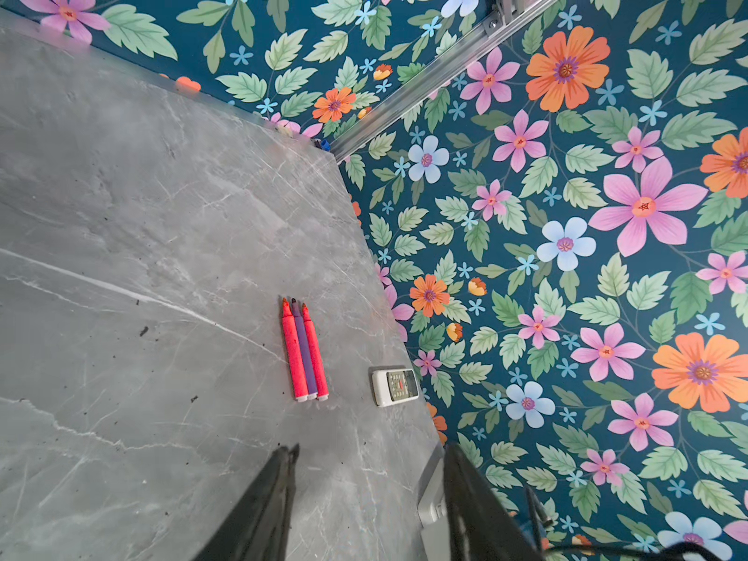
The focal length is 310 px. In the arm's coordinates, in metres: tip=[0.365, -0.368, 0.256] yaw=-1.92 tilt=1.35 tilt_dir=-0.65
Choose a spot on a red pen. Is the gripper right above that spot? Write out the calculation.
Red pen: pixel (291, 334)
Where the gripper would land: (76, 525)
Offset right in the picture ~ 0.120 m
Offset up in the picture ~ 0.193 m
Picture right, in the arm's axes = (cos(yaw), sin(yaw)) = (cos(-1.92), sin(-1.92)) = (-0.342, -0.940)
Picture up, in the arm's axes = (-sin(yaw), cos(yaw)) = (0.940, -0.342)
Move = offset right * picture right + offset up * picture up = 0.120 * (-0.342, -0.940) + 0.193 * (0.940, -0.342) = (0.140, -0.179) m
New position = tip + move = (0.365, -0.368) + (0.140, -0.179) = (0.505, -0.547) m
Length of the move = sqrt(0.140**2 + (-0.179)**2) = 0.227 m
Lined up (within 0.02 m)? 0.227 >= 0.02, so no
